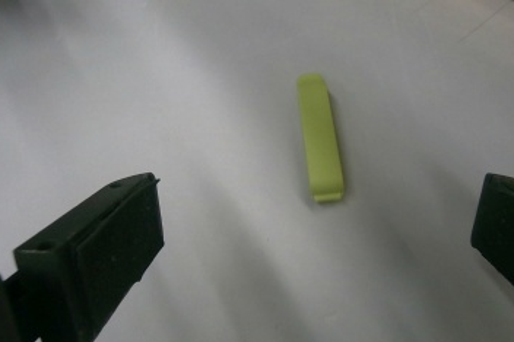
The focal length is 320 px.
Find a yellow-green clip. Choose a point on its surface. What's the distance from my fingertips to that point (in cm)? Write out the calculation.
Where the fingertips would meet: pixel (315, 193), depth ≈ 11.2 cm
Yellow-green clip: pixel (319, 141), depth ≈ 13.0 cm
Forward = object depth − fingertip depth = 13.0 − 11.2 = 1.8 cm
Right of the fingertips ≈ 0.3 cm
Down from the fingertips ≈ -2.0 cm
Distance = √(forward² + right² + down²) = √(1.8² + 0.3² + (-2.0)²) = 2.7 cm
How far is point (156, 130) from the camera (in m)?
0.15
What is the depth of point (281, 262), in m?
0.12
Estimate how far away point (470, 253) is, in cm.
11.5
